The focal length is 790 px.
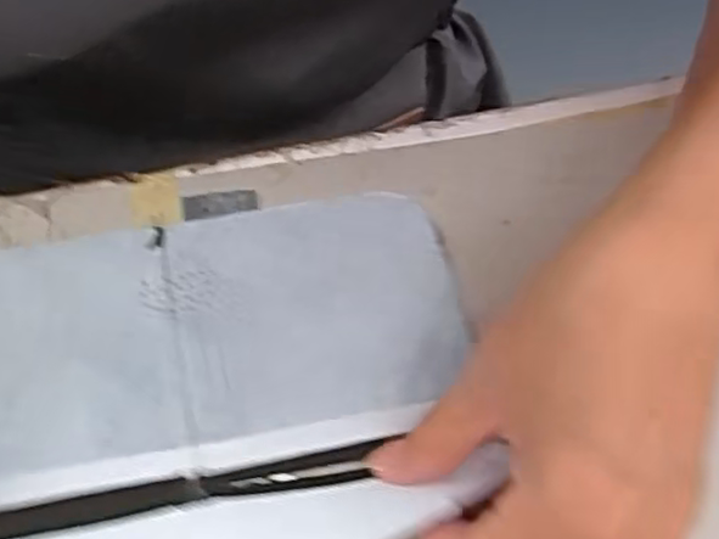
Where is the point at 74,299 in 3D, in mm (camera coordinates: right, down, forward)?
(-104, 11, 282)

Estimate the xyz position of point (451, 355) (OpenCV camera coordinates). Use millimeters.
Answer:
(32, 30, 294)

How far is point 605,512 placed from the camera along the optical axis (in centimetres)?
21.2

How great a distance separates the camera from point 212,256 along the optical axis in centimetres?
29.2

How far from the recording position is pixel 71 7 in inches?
9.23

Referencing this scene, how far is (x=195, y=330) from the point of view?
0.929 feet

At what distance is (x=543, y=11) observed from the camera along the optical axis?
50.5 centimetres

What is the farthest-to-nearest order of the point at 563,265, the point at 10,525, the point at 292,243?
the point at 292,243
the point at 10,525
the point at 563,265

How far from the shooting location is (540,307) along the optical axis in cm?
23.3

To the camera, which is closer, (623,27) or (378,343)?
(378,343)

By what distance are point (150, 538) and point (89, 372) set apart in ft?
0.198

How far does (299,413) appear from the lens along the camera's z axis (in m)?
0.282

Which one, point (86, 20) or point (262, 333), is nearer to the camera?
point (86, 20)

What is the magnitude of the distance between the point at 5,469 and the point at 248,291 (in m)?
0.104

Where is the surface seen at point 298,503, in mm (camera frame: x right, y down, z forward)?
(-21, 75, 265)

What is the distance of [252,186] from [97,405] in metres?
0.099

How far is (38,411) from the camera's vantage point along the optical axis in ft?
0.890

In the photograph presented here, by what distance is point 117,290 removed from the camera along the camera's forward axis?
28.4 centimetres

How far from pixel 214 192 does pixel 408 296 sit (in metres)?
0.082

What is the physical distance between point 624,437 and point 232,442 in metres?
0.128

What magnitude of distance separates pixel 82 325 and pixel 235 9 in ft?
0.417

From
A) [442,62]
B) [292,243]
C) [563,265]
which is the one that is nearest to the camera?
[563,265]

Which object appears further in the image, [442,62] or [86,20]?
[442,62]
